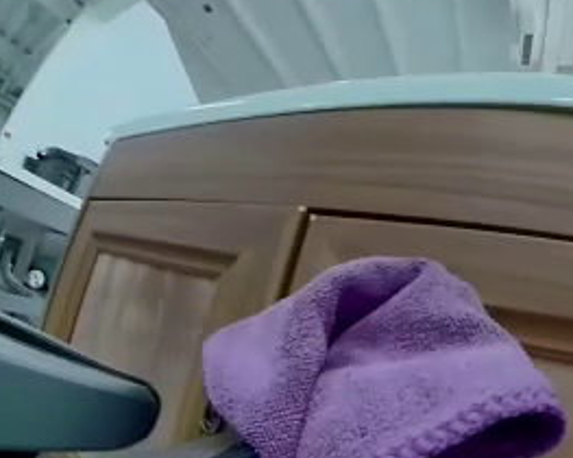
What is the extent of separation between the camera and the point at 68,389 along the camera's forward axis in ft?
0.29

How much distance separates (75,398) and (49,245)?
2.62 meters

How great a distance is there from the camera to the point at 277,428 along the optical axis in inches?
3.14

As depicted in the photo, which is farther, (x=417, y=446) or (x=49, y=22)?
(x=49, y=22)

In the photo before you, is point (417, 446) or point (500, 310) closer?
point (417, 446)

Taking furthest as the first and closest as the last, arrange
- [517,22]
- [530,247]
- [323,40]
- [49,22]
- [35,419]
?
[323,40]
[517,22]
[49,22]
[530,247]
[35,419]

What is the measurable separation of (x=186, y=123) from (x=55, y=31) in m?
4.20

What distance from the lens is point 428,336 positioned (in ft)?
0.30

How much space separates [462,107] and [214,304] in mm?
185

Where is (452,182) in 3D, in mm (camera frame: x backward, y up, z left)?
(-153, 25, -82)

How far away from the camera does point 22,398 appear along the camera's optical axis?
0.250 feet

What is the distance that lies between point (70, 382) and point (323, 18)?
5842 mm

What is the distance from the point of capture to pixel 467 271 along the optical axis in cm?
13.2

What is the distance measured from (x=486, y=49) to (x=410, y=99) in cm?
583.6

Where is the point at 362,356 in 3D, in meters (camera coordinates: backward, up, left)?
(-0.094, -0.039, -0.023)

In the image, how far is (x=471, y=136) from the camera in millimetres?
157

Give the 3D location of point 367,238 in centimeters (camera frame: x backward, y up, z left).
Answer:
(-16.2, -0.5, -4.0)

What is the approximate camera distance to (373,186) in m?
0.17

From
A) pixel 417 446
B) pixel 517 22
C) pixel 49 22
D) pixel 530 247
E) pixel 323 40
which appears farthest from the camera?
pixel 323 40

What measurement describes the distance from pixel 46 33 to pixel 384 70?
5130 millimetres

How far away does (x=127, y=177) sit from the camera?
30.6 centimetres

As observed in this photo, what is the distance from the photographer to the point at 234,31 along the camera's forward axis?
531.8cm

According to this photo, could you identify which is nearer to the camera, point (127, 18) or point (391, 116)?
point (391, 116)
